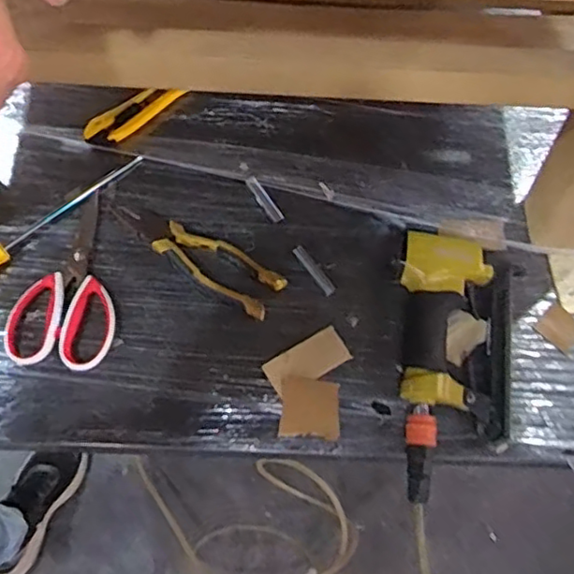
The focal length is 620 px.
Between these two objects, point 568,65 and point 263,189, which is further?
point 263,189

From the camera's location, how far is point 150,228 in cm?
65.9

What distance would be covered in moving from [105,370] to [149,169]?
0.23 meters

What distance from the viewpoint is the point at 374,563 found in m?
1.20

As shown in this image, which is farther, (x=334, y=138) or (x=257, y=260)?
(x=334, y=138)

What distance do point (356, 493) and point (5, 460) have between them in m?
0.70

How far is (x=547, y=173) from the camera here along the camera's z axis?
1.860ft

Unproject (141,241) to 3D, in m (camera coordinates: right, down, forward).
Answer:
(-0.151, -0.048, 0.654)

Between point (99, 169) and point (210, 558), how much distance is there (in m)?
0.83

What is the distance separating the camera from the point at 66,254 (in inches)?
25.55

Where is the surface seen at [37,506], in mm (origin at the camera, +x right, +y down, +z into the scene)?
(-462, 406, 1188)

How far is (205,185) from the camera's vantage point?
68.4cm

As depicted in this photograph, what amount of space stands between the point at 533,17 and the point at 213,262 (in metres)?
0.40

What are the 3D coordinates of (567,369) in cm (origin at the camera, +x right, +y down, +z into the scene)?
(27.9, 8.2, 60.9)

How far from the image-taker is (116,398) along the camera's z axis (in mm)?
595

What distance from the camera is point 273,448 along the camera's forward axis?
585 mm

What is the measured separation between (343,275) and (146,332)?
20.6 cm

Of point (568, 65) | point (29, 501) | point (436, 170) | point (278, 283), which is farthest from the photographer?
point (29, 501)

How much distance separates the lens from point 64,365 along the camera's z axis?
1.975 ft

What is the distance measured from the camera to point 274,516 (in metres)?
1.23

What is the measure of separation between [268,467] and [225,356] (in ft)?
2.19

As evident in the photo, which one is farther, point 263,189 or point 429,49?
point 263,189

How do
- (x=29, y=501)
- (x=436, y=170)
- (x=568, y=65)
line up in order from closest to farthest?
(x=568, y=65), (x=436, y=170), (x=29, y=501)
